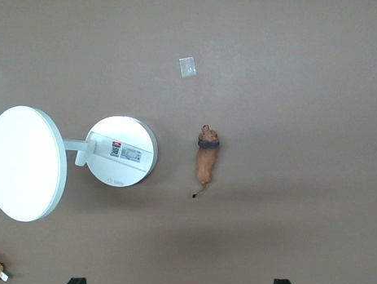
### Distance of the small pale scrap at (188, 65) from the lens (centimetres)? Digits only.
54

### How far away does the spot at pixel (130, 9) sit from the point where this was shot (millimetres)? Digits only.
544

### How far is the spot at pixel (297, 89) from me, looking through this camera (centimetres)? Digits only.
52

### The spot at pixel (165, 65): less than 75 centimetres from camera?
Yes

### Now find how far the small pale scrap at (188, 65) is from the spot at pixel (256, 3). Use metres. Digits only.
0.15

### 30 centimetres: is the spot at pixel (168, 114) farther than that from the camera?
Yes

